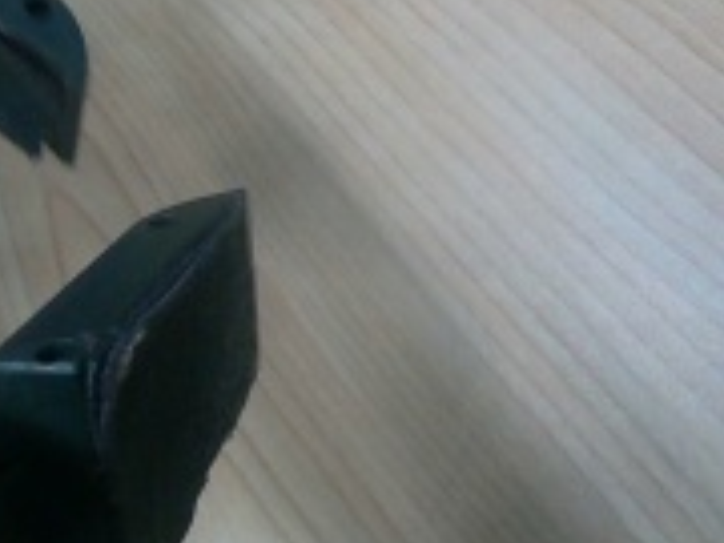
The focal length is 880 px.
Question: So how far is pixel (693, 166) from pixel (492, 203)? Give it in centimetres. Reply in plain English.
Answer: The straight-line distance between pixel (693, 166) and pixel (492, 203) is 3.9 cm.

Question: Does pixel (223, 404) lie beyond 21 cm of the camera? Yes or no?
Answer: No

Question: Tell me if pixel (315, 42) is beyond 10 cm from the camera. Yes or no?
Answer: Yes

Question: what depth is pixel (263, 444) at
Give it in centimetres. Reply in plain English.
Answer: Pixel (263, 444) appears at a camera distance of 15.4 cm.

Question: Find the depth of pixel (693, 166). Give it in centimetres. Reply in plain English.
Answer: The estimated depth of pixel (693, 166) from the camera is 16.0 cm.

